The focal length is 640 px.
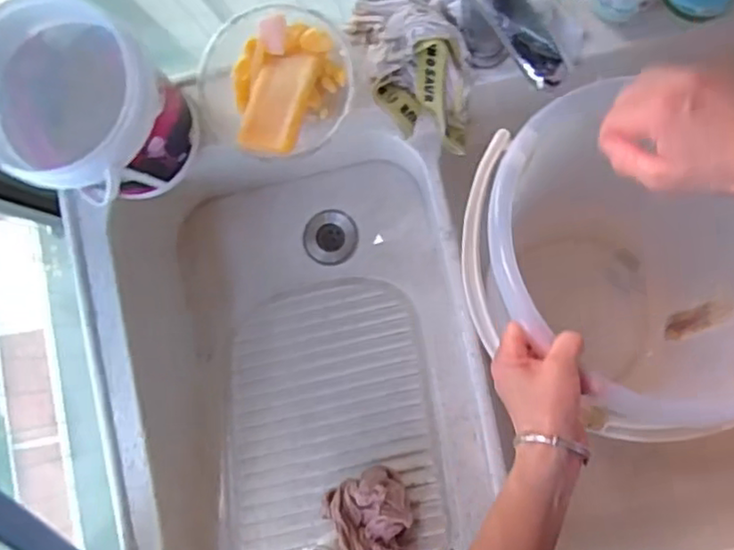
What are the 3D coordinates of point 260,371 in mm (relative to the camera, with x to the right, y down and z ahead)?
(-113, 108, 725)

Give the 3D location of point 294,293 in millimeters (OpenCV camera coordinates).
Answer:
(-81, 22, 765)

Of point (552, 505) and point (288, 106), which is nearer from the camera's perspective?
point (552, 505)

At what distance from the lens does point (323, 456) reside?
0.68 meters

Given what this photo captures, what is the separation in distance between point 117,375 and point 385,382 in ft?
0.86

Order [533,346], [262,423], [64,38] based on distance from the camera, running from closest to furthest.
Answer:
[533,346] → [64,38] → [262,423]

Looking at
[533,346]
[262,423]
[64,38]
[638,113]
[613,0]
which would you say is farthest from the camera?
[262,423]

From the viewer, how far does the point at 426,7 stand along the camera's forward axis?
599mm

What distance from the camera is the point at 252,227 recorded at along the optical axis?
30.45 inches

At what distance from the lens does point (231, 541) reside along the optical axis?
0.67 metres

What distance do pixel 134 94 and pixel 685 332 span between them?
1.933ft

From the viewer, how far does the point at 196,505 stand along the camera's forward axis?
0.67m

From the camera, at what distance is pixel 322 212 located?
2.507 feet

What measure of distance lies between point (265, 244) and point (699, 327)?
0.50 m

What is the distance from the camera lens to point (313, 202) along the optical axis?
76.6cm

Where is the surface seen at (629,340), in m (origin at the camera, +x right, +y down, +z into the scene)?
(0.322, 0.080, 0.741)

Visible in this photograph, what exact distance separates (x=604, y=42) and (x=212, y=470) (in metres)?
0.59

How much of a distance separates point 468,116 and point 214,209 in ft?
1.03

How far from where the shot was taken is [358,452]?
67.0 cm

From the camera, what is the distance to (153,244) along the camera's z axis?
0.77 metres

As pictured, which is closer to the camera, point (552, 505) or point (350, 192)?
point (552, 505)

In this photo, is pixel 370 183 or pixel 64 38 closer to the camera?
pixel 64 38

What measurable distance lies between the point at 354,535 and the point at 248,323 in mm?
275
